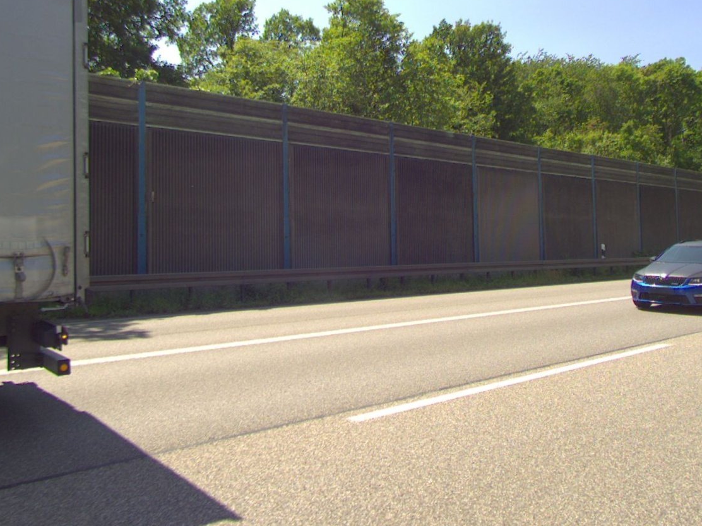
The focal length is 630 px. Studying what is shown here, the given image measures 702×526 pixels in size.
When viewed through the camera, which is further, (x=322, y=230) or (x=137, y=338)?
(x=322, y=230)

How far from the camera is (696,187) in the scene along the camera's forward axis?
33.4 metres

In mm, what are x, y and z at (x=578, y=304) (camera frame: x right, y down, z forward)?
(4974, 878, 14052)

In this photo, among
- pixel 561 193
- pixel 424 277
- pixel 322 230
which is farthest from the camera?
pixel 561 193

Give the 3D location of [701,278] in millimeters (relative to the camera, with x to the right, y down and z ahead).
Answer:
(7050, 292, 13003)

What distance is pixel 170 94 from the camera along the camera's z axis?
14483 millimetres

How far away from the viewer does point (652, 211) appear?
3018cm

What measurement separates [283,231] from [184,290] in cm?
360

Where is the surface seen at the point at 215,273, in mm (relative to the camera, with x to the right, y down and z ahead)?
(-2993, 224, 13748)

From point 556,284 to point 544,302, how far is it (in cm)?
594

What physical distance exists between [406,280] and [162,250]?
7.24 metres

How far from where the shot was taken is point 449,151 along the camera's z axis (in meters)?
21.0

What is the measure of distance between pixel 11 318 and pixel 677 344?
8.26m

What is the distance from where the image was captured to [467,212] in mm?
21488

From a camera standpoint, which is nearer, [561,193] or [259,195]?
[259,195]

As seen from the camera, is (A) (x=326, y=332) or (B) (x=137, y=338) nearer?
(B) (x=137, y=338)

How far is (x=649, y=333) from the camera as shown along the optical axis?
10.1 metres

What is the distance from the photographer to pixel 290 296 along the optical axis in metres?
15.2

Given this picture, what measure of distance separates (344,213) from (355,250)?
3.57ft

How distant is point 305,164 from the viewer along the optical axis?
55.9ft

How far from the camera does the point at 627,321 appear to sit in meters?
11.2

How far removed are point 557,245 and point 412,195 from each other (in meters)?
8.13

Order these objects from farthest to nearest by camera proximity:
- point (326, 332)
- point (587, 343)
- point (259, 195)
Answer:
point (259, 195)
point (326, 332)
point (587, 343)
